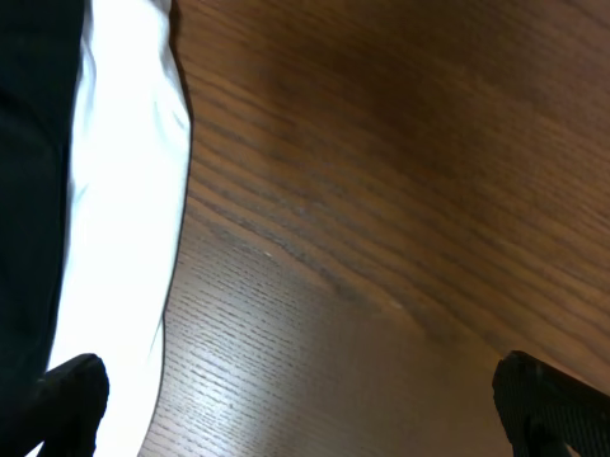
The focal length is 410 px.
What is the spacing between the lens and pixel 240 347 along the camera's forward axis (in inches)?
9.51

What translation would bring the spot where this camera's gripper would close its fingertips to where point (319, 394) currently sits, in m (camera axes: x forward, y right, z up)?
(0.151, 0.010, -0.065)

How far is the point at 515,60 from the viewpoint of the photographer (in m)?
0.226

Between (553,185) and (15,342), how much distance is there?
0.312 meters

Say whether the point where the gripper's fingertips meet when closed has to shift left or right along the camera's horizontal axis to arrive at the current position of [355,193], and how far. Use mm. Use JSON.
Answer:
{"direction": "right", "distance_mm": 30}

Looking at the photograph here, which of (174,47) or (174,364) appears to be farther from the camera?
(174,364)

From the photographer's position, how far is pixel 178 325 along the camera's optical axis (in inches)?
9.43

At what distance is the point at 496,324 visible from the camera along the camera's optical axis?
24.3 centimetres

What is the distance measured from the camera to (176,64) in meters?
0.223

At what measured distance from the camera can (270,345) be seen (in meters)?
0.242

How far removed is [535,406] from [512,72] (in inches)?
7.95

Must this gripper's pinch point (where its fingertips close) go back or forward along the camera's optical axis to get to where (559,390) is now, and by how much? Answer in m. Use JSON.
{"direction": "back", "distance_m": 0.022}

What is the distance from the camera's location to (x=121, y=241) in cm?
22.5

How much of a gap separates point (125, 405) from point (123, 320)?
52 millimetres

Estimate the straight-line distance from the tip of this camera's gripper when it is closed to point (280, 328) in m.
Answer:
0.148

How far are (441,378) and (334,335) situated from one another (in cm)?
7.0

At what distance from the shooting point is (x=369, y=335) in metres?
0.242

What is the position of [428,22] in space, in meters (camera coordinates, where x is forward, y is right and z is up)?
(0.223, 0.067, 0.112)

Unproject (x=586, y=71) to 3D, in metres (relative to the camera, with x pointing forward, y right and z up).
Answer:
(0.227, 0.156, 0.087)

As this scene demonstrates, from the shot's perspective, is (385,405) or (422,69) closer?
(422,69)

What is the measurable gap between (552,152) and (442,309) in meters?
0.108

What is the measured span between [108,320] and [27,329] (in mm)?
42

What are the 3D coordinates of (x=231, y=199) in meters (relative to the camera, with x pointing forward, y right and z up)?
(0.232, -0.041, 0.016)

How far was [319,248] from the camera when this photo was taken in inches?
9.28
